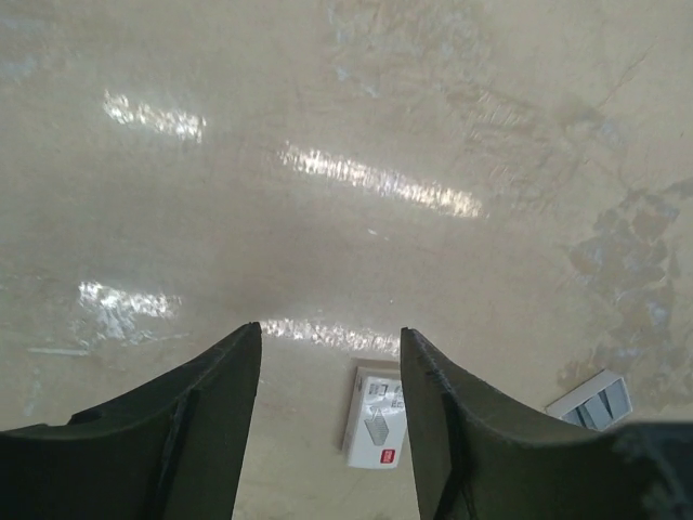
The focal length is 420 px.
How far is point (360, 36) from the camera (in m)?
0.216
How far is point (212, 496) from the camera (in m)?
0.095
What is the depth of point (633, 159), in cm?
27.1
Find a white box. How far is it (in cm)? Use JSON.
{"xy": [376, 425], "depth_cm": 23.5}
